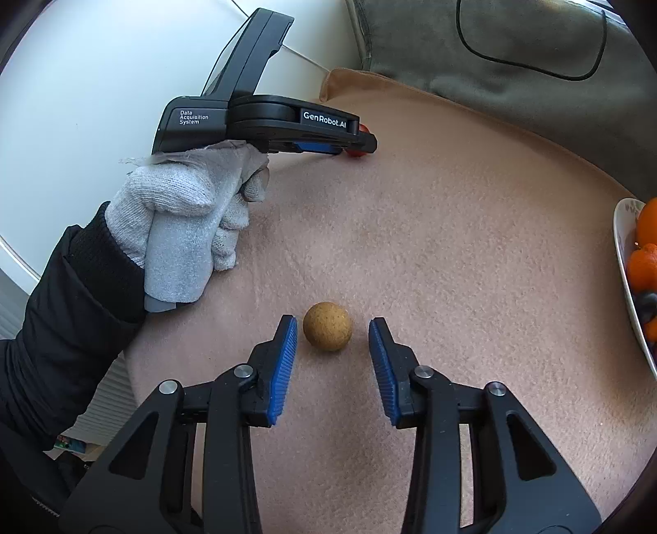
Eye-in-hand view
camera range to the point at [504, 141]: 7.8 inches
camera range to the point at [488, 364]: 4.2 inches
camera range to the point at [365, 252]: 6.6 inches
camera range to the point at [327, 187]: 8.4 inches
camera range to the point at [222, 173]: 5.4 inches
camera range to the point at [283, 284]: 6.5 inches
